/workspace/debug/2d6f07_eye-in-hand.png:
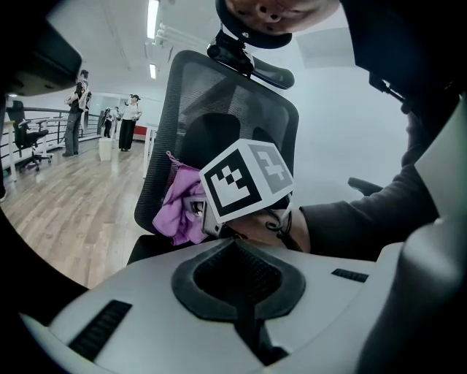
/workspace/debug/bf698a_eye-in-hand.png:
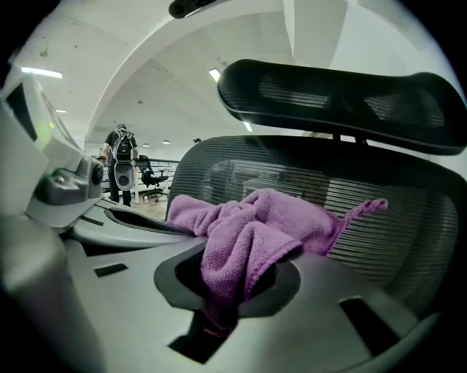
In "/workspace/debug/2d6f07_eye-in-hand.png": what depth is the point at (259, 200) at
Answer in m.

0.097

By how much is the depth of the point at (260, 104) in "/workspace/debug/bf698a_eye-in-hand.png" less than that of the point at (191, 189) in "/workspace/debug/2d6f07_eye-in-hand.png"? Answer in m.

0.106

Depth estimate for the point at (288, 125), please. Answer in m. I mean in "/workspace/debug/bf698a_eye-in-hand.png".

0.107

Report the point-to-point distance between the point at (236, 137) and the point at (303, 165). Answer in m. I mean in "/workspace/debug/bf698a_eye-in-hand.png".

0.102

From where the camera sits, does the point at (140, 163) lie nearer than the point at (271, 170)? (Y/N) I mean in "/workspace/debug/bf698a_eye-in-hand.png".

N.

